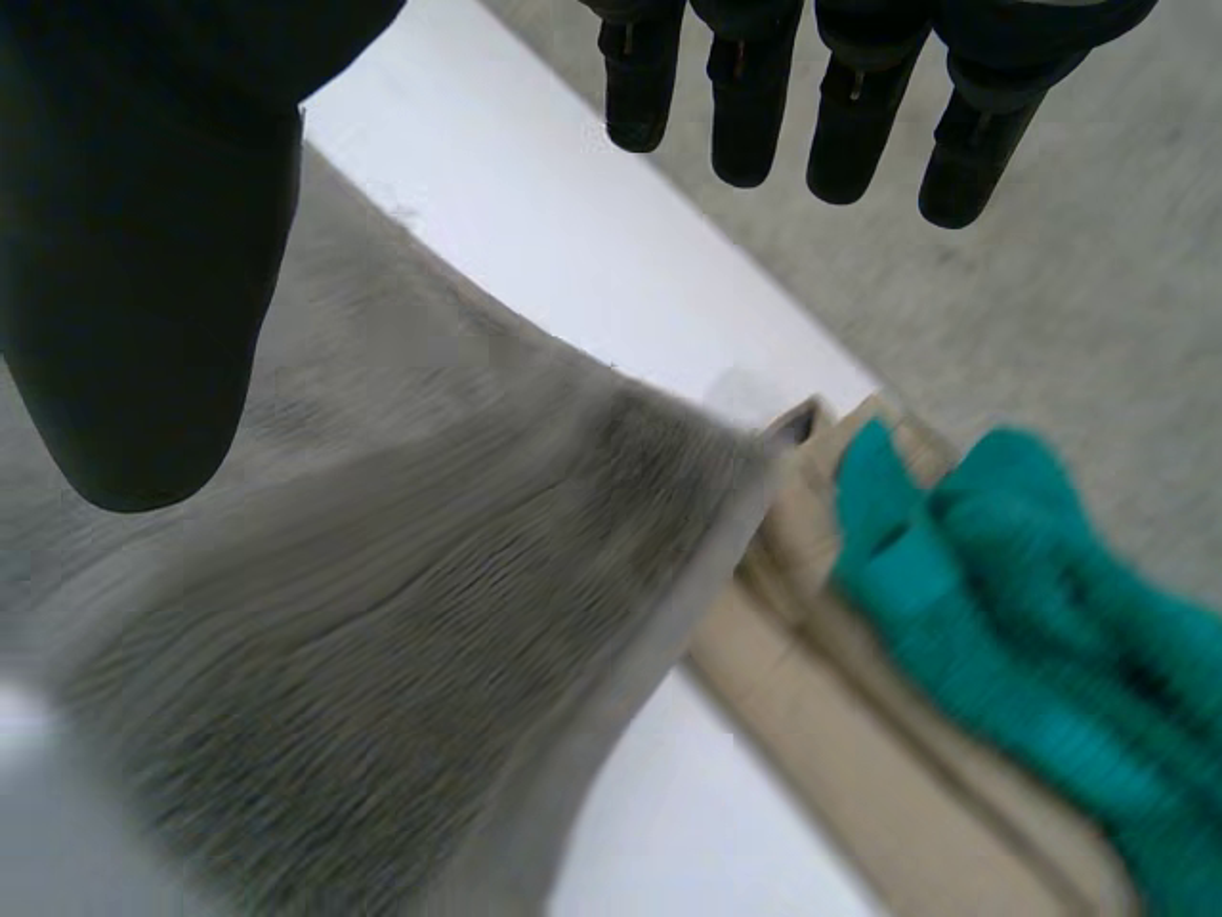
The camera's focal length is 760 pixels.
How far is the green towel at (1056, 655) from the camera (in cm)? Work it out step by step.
Real span: about 6.6 cm
Opposite edges: (979, 735), (1136, 574)
Span in pixels = sqrt((1136 - 979)^2 + (735 - 574)^2) = 225 px
Depth = focal length * real span / span in pixels = 760 * 6.6 / 225 = 22.3 cm
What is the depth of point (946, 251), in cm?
56.8
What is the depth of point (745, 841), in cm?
22.4
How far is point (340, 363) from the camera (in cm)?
25.1
